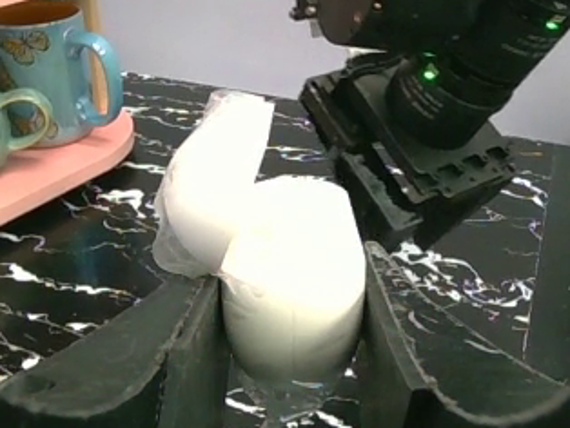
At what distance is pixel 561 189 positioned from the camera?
2.122 ft

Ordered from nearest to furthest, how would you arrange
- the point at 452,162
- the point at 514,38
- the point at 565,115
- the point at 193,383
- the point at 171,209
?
the point at 193,383, the point at 171,209, the point at 514,38, the point at 452,162, the point at 565,115

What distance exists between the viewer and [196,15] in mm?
862

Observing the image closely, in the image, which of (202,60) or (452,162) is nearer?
(452,162)

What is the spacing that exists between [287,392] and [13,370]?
37.7 cm

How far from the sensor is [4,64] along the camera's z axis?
23.11 inches

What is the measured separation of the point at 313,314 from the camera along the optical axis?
0.109m

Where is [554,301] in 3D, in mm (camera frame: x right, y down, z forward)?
(195, 63, 511)

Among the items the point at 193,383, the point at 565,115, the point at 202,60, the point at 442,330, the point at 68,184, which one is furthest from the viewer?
the point at 202,60

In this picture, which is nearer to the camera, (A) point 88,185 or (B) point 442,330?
(B) point 442,330

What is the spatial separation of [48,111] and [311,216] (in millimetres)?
503

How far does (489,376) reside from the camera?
0.079 metres

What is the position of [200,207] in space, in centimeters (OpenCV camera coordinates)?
(-1.4, -0.1, 11.8)

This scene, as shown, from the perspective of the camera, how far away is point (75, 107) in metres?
0.627

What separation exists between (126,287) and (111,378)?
45.5 cm

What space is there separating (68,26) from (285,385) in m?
0.542

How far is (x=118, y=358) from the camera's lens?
84 millimetres

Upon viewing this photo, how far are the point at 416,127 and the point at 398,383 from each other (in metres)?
0.307

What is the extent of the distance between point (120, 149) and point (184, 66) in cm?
28.7

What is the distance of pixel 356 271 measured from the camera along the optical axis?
0.392 feet

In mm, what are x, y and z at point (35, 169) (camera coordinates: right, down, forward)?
(-214, -39, 609)

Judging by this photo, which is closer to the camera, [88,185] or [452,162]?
[452,162]

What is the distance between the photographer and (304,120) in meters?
0.765
